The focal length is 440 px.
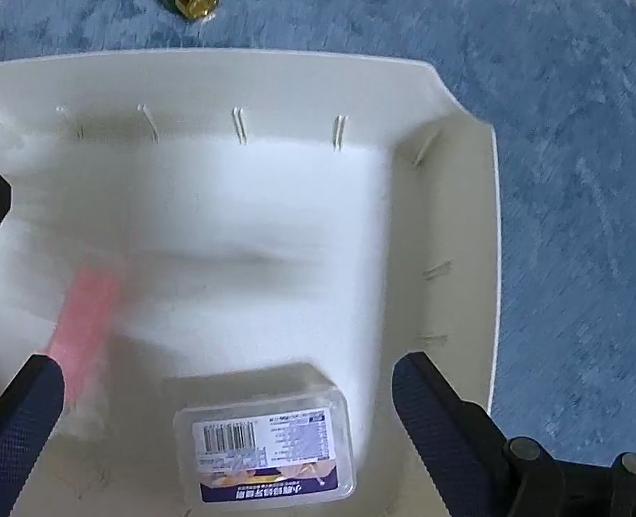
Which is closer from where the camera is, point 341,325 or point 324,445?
point 324,445

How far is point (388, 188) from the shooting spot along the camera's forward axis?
0.26 meters

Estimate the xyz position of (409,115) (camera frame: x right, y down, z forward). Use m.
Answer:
(0.051, -0.075, 0.223)

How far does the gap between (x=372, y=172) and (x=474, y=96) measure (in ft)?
0.33

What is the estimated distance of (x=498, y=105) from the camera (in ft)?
0.91

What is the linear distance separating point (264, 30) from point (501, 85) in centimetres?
17.6

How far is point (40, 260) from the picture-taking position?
239 millimetres

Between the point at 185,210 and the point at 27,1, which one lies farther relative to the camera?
the point at 27,1

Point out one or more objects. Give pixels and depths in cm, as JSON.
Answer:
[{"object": "barcode label", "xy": [264, 433], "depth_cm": 19.7}, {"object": "pink block", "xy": [80, 316], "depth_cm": 22.4}]

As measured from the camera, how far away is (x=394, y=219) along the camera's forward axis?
25.4 cm

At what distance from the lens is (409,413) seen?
10.5cm

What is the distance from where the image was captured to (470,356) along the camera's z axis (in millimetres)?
178

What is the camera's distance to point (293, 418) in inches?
7.87

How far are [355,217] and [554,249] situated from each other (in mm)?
136

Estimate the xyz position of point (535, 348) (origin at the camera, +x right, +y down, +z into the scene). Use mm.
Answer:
(138, 56, 246)

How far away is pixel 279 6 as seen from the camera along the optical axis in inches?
11.21

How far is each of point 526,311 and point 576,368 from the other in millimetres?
56

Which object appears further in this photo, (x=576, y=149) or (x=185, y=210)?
(x=576, y=149)
